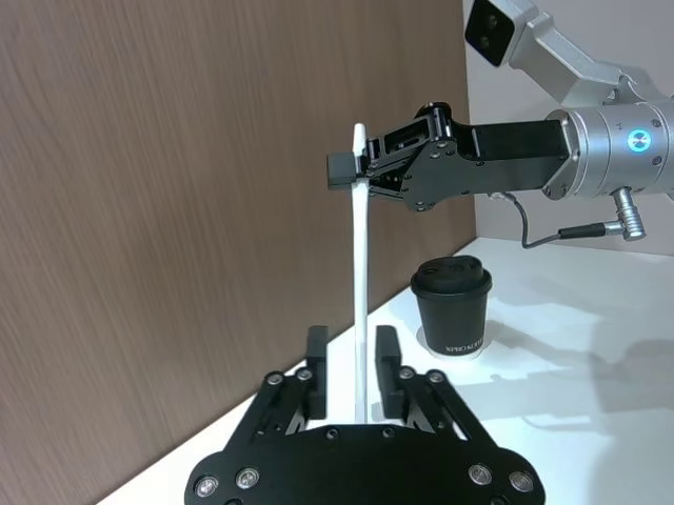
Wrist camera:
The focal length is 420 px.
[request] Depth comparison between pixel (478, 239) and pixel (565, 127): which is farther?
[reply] That's pixel (478, 239).
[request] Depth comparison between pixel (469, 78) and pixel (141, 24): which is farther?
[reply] That's pixel (469, 78).
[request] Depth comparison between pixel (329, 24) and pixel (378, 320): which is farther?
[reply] That's pixel (378, 320).
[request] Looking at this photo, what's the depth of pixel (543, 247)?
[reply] 0.777 metres or so.
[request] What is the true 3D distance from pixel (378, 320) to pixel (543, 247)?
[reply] I'd say 0.397 metres.
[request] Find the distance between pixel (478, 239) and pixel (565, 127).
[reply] Around 0.644 metres.
